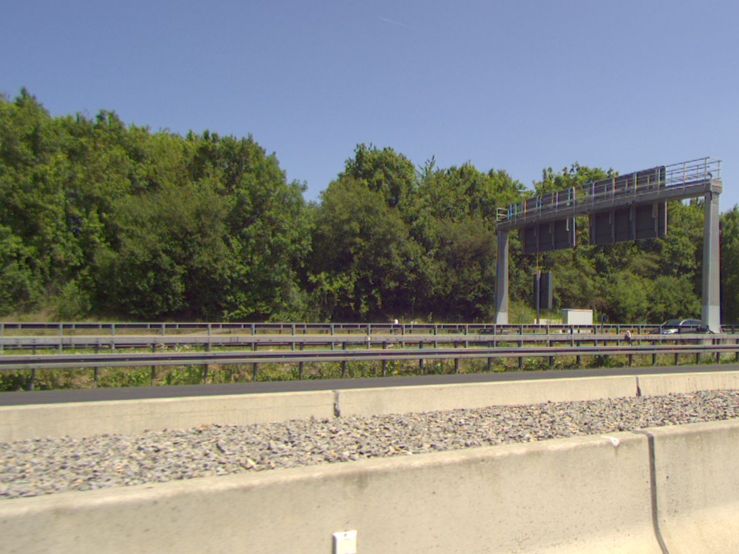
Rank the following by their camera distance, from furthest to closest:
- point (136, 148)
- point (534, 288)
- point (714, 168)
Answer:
1. point (534, 288)
2. point (136, 148)
3. point (714, 168)

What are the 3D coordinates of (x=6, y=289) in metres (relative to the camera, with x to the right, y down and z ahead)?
(-18.26, 0.67, 34.80)

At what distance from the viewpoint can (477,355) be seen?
2396 centimetres

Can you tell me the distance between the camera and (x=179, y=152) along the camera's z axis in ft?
139

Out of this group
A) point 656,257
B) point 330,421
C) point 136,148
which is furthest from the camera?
point 656,257

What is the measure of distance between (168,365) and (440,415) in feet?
49.1

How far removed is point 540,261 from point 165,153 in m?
28.9

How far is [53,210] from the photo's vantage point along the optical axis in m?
36.9

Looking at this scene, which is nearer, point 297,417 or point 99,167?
point 297,417

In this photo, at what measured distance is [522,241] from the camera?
1676 inches

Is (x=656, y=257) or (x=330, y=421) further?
(x=656, y=257)

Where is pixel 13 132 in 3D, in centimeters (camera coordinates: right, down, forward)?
(-1911, -744, 3741)

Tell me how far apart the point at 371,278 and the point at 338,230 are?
3.76m

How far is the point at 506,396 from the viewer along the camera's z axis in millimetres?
6026

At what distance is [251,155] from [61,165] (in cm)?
1087

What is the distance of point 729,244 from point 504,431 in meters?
61.6

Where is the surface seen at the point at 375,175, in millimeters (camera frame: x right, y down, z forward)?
(506, -6729, 45698)

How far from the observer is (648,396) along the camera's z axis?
20.1ft

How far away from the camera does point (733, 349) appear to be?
2780cm

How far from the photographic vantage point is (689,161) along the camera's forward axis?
100 ft

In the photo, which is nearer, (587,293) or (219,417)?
(219,417)

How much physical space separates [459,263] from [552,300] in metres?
9.80

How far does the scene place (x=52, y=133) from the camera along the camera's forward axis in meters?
39.1
